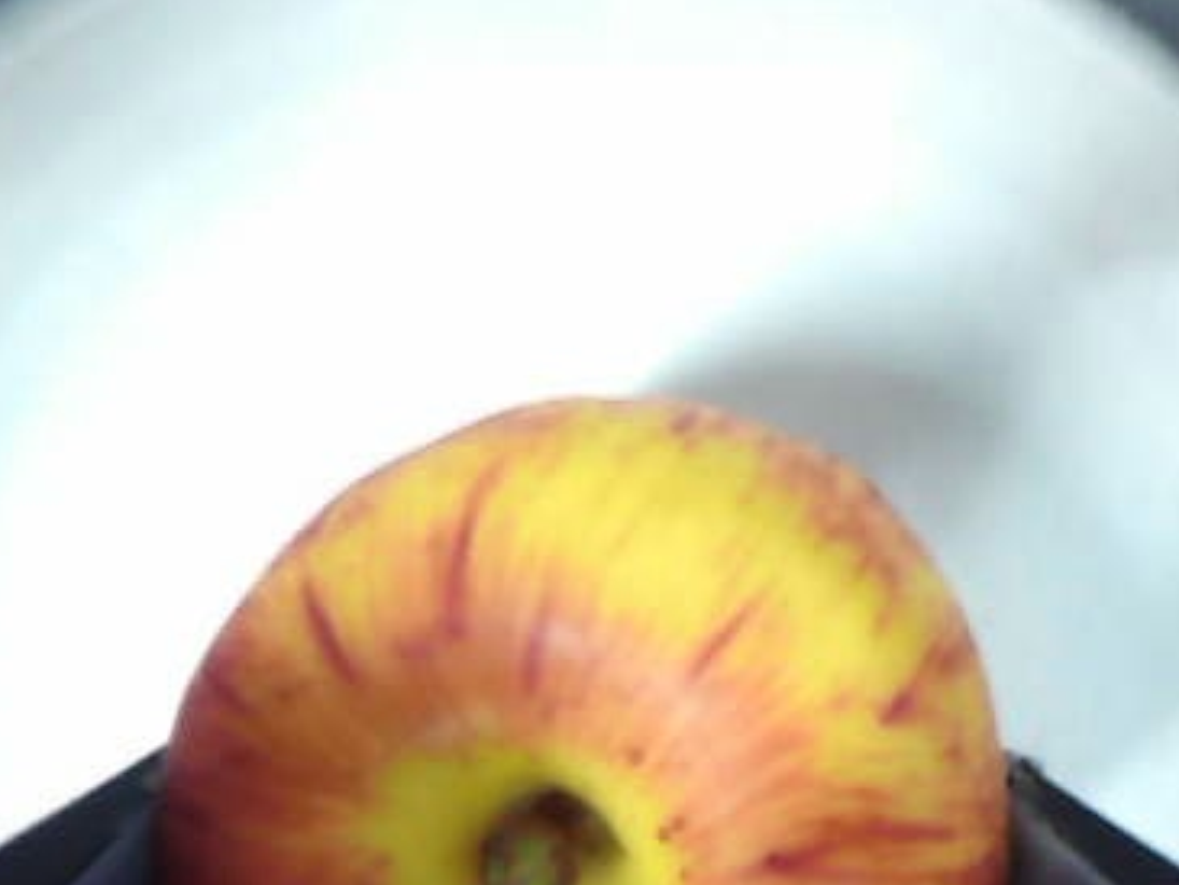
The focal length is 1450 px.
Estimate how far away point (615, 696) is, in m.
0.101
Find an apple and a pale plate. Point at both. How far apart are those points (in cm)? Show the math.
Apple: pixel (586, 809), depth ≈ 10.7 cm
Pale plate: pixel (392, 146), depth ≈ 17.6 cm
Offset in the image plane ≈ 7.0 cm
Depth offset = 17.6 - 10.7 = 6.9 cm
Total distance = √(offset in the image plane² + depth offset²) = √(7.0² + 6.9²) = 9.8 cm
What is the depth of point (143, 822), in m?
0.111
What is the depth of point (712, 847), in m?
0.101
